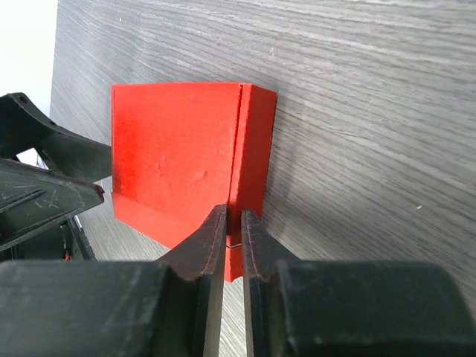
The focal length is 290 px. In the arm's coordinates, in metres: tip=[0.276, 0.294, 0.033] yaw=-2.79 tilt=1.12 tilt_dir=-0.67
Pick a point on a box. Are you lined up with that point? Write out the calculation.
Box: pixel (175, 164)
Spot straight below the gripper: (233, 213)
Offset right in the image ~ -0.041 m
Offset up in the image ~ 0.026 m
Image right, in the arm's axes = (cos(yaw), sin(yaw)) = (cos(-2.79), sin(-2.79)) = (-0.939, -0.344)
Image up, in the arm's axes = (-sin(yaw), cos(yaw)) = (0.344, -0.939)
Move = offset right * image right + offset up * image up = -0.041 * (-0.939, -0.344) + 0.026 * (0.344, -0.939) = (0.047, -0.010) m
New position = tip + move = (0.276, 0.294) + (0.047, -0.010) = (0.323, 0.284) m
Distance to move = sqrt(0.047**2 + (-0.010)**2) = 0.048 m
Lined up (within 0.02 m)? 0.048 >= 0.02, so no
